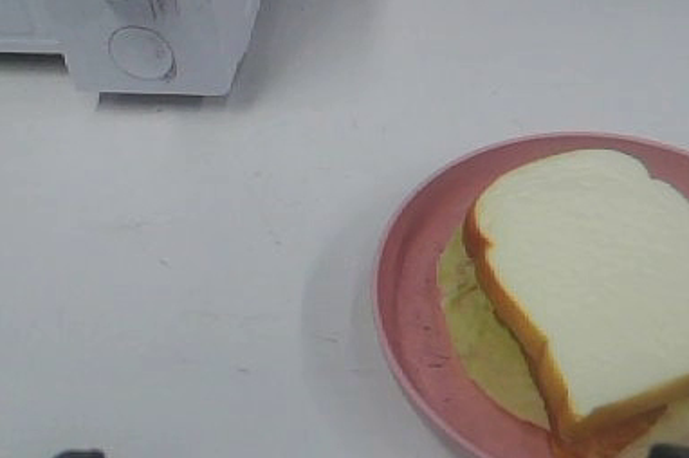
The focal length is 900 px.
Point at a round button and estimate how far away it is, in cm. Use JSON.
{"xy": [139, 51], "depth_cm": 50.4}
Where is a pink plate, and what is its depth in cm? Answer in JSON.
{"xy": [500, 444], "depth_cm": 38.2}
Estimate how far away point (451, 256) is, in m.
0.436
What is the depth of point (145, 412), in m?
0.410
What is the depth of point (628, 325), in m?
0.373
